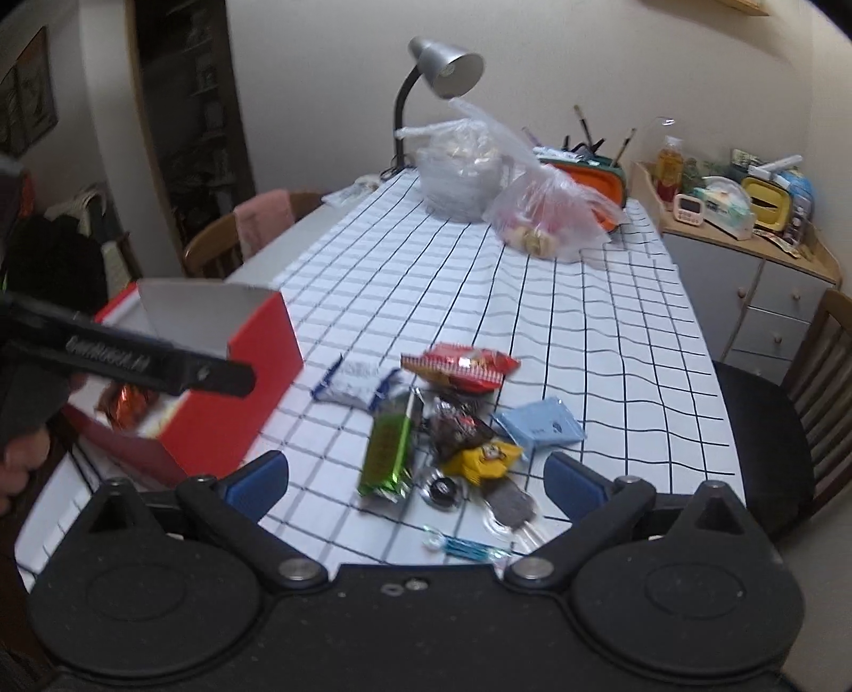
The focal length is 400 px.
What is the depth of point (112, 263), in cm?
146.1
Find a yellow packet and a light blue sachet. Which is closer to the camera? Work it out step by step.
Yellow packet: at (483, 459), depth: about 31.6 cm
Light blue sachet: at (538, 422), depth: about 35.5 cm
Compare the depths: 31.6 < 35.5
Answer: yellow packet
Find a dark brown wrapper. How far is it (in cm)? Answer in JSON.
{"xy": [459, 428], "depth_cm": 32.0}
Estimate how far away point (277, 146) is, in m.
1.140
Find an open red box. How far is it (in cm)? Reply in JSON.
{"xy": [247, 415], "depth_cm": 36.2}
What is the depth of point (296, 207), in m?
0.947
